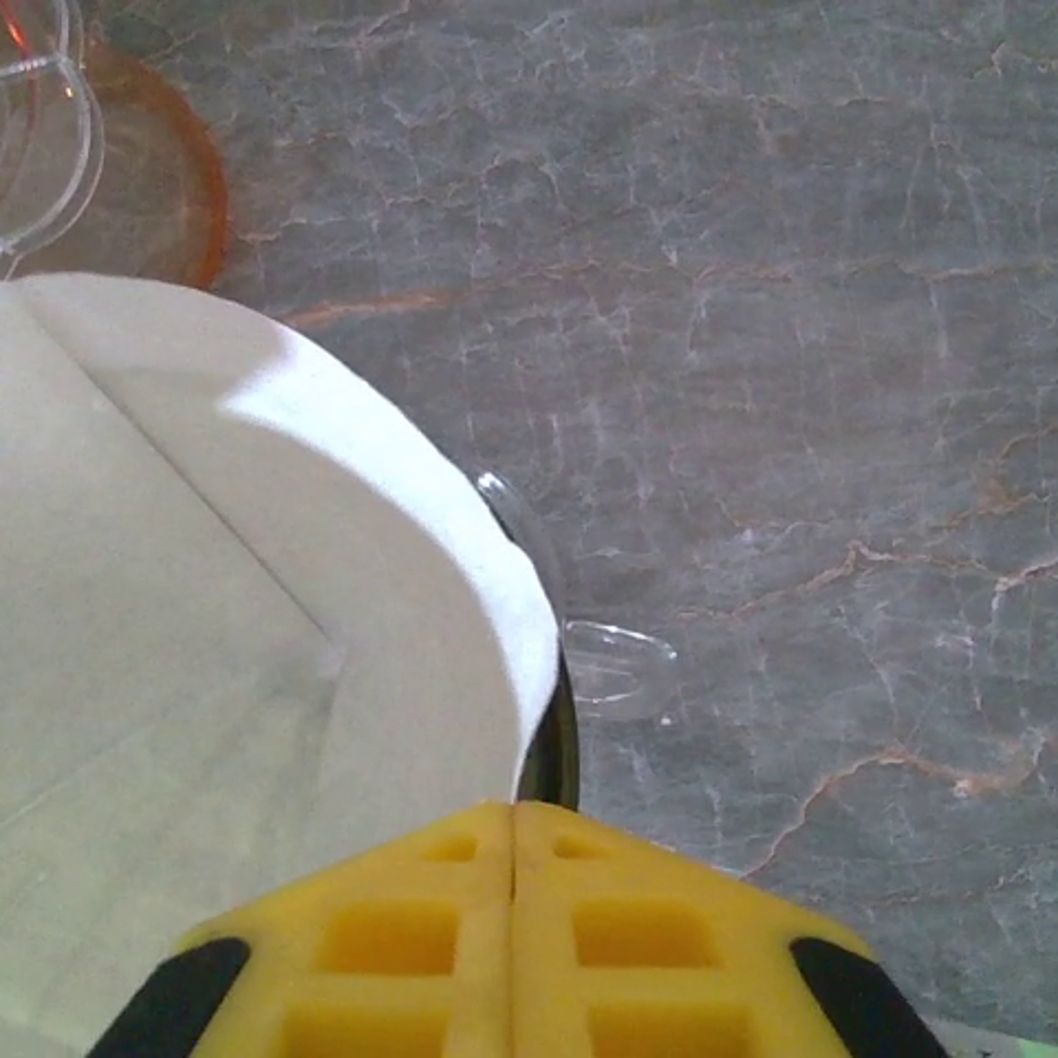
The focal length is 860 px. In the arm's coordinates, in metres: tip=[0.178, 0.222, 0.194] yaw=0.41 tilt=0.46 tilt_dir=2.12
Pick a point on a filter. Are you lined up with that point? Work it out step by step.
Filter: at (137, 662)
Going straight down, the gripper lands at: (557, 632)
Offset right in the picture ≈ -0.059 m
Offset up in the picture ≈ 0.015 m (measured parallel to the ground, though from here the point appears below the landing spot)
Picture right, in the arm's axes = (cos(yaw), sin(yaw)) = (cos(0.41), sin(0.41)) = (0.917, 0.399)
Picture up, in the arm's axes = (-sin(yaw), cos(yaw)) = (-0.399, 0.917)
Move = offset right × picture right + offset up × picture up = -0.059 × (0.917, 0.399) + 0.015 × (-0.399, 0.917) = (-0.060, -0.010) m
New position = tip + move = (0.178, 0.222) + (-0.060, -0.010) = (0.118, 0.212) m
Length of the move = √((-0.060)² + (-0.010)²) = 0.061 m
Lined up (within 0.02 m)? 0.061 ≥ 0.02, so no
